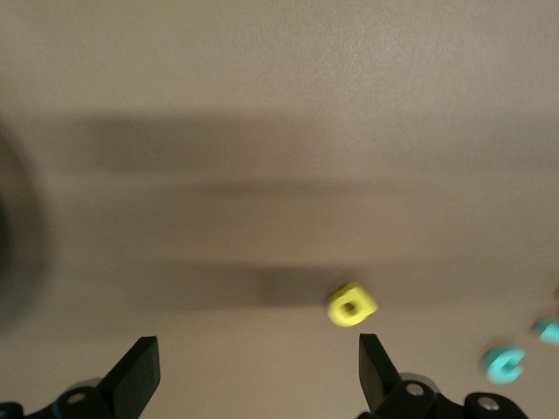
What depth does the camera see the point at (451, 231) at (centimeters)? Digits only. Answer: 21
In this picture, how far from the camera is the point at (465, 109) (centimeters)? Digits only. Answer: 18
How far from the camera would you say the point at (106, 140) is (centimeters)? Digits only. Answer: 18
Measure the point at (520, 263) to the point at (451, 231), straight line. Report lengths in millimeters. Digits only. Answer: 54
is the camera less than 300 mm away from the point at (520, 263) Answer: Yes.
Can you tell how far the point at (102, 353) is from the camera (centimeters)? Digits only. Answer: 23
